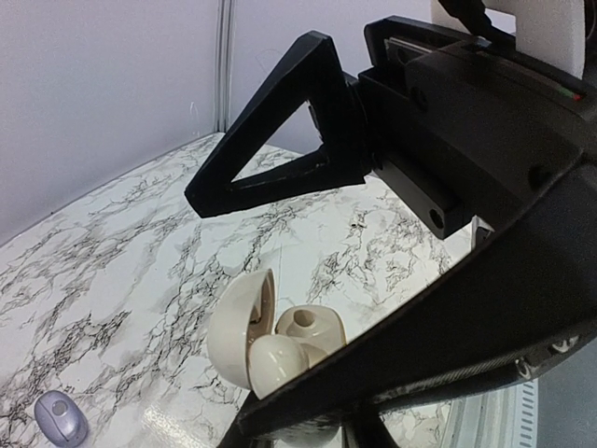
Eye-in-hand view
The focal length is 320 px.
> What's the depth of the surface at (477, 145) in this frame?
62 mm
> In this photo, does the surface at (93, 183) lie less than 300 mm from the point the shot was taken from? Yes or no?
no
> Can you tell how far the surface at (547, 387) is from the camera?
296 mm
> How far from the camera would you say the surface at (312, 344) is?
93 mm
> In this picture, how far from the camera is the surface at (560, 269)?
32 mm
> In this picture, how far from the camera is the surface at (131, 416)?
240 mm
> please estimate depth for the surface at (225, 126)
890 mm
